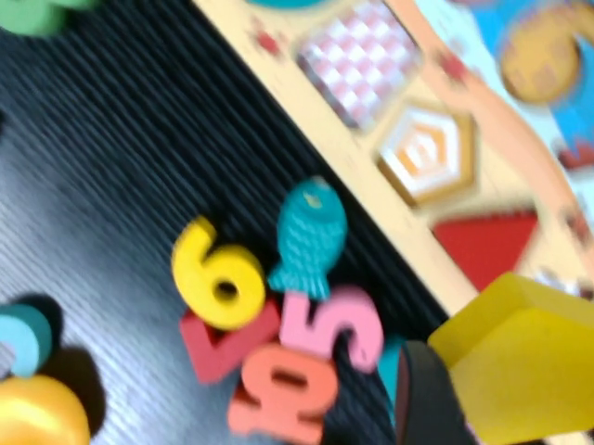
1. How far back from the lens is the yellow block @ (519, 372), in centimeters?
roughly 10.9 cm
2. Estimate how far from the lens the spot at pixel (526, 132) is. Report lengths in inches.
roughly 8.3 in
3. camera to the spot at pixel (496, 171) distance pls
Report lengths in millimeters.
roughly 214 mm
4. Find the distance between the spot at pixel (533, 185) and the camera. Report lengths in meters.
roughly 0.216 m
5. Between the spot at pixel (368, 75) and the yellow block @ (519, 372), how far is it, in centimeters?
roughly 12.9 cm
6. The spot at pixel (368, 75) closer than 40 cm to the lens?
yes
